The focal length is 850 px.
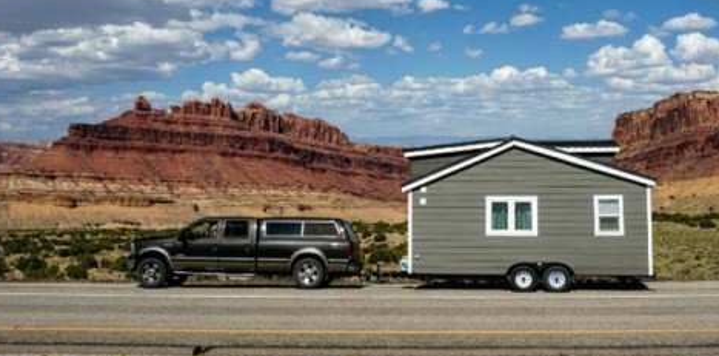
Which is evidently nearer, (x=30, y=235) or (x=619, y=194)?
(x=619, y=194)

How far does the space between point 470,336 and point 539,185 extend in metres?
7.47

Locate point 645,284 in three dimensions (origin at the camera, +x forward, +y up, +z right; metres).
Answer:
(21.48, -2.73, 7.35)

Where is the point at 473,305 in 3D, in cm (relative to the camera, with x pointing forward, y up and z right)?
(1755, -265, 237)

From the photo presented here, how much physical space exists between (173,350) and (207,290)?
7428 millimetres

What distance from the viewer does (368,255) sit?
3592cm

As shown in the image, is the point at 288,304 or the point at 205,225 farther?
the point at 205,225

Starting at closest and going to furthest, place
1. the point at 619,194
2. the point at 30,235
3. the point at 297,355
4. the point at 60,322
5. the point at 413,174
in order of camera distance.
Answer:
the point at 297,355
the point at 60,322
the point at 619,194
the point at 413,174
the point at 30,235

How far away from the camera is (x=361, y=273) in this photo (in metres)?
21.6

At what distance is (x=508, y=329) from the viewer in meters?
14.7

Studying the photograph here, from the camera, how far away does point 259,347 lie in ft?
44.6

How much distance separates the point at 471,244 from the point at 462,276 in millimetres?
827

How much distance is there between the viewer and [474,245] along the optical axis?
20723 millimetres

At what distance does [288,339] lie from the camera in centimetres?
1408

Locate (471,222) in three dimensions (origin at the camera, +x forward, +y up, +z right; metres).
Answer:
(20.73, -1.10, 2.77)

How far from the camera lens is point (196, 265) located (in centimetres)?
2145

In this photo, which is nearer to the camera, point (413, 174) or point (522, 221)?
point (522, 221)

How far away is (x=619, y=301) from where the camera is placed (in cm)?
1793

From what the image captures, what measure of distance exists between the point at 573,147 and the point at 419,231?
5259mm

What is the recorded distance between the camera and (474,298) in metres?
18.8

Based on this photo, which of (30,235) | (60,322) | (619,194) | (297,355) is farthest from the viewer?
(30,235)

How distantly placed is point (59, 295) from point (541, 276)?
1127cm

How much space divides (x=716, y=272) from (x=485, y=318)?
42.7 ft
